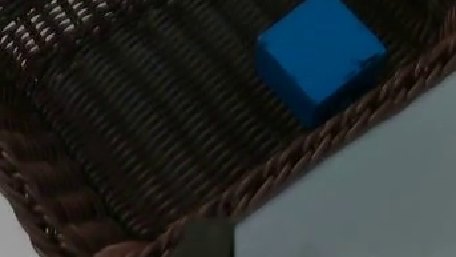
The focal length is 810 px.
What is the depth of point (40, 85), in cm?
48.5
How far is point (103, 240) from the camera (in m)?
0.404
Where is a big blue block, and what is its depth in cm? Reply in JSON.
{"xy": [319, 56], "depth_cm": 42.3}
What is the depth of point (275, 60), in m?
0.424
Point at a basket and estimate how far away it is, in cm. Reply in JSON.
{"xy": [95, 75], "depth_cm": 48.6}
